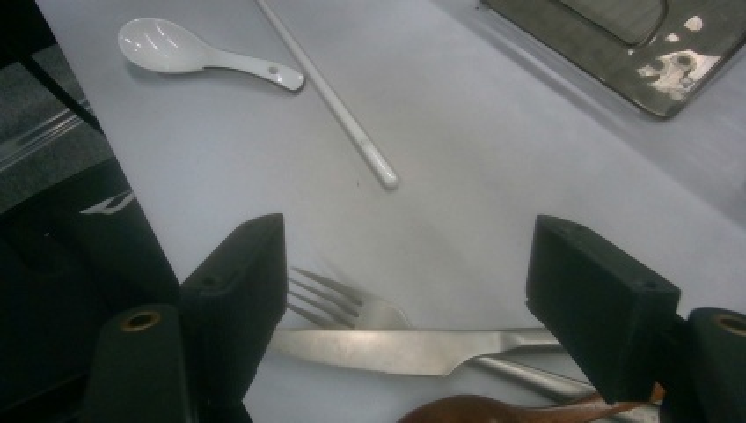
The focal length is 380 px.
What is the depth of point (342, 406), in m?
0.17
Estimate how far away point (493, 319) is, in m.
0.18
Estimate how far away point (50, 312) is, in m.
0.22
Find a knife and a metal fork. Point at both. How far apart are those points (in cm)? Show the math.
Knife: pixel (416, 353), depth ≈ 17.1 cm
Metal fork: pixel (356, 311), depth ≈ 18.5 cm
Offset in the image plane ≈ 3.1 cm
Depth offset = 18.5 − 17.1 = 1.4 cm
Distance = √(offset in the image plane² + depth offset²) = √(3.1² + 1.4²) = 3.4 cm
